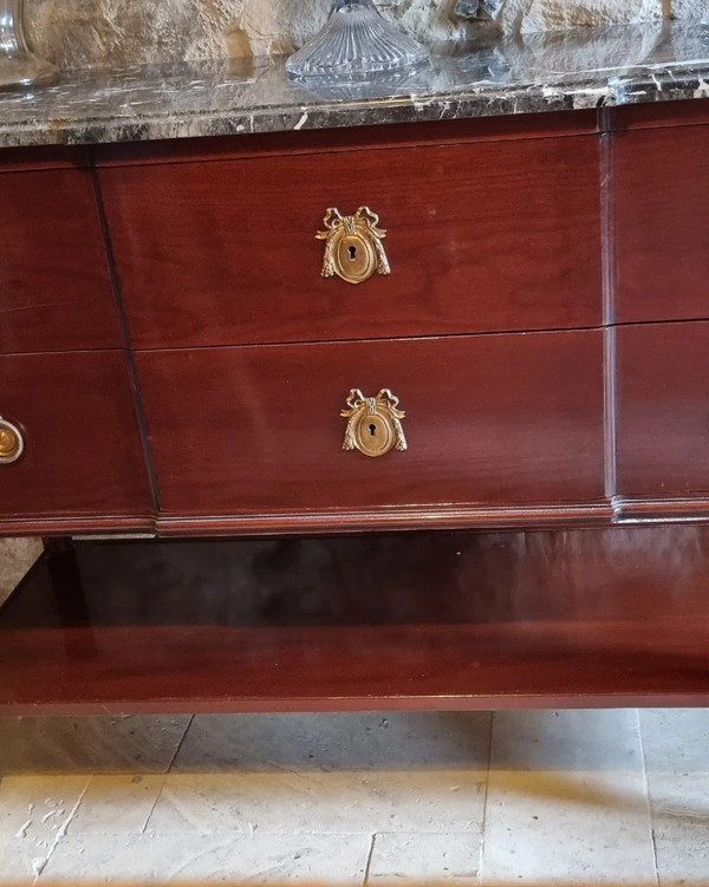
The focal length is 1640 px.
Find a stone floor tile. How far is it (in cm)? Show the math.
Location: (323, 802)
Endpoints: (155, 807), (483, 800)
Size in pixels = √((483 − 155)² + (807 − 800)²) = 328 px
True size ≈ 44.6 cm
Depth = focal length × true size ÷ size in pixels = 1640 × 44.6 ÷ 328 = 223.0 cm
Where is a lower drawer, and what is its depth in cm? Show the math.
Location: (444, 405)
Endpoints: (150, 434), (600, 416)
Size in pixels = √((600 − 150)² + (434 − 416)²) = 450 px
True size ≈ 52.6 cm
Depth = focal length × true size ÷ size in pixels = 1640 × 52.6 ÷ 450 = 191.7 cm
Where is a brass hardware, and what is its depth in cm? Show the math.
Location: (353, 246)
Endpoints: (338, 209), (363, 281)
Size in pixels = √((363 − 338)² + (281 − 209)²) = 76 px
True size ≈ 8.4 cm
Depth = focal length × true size ÷ size in pixels = 1640 × 8.4 ÷ 76 = 181.3 cm
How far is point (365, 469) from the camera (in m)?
1.942
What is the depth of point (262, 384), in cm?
190.8
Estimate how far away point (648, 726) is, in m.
2.302
